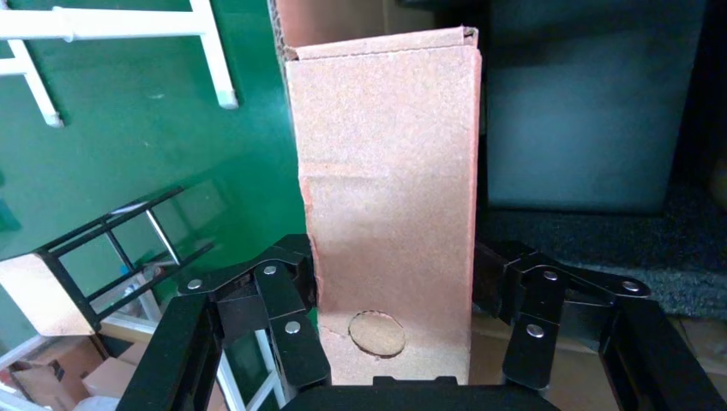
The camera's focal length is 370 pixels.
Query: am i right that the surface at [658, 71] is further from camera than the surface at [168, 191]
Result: no
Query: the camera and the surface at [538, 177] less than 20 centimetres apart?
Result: no
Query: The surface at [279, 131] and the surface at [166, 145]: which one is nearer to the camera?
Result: the surface at [279, 131]
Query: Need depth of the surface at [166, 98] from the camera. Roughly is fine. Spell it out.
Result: one hundred six centimetres
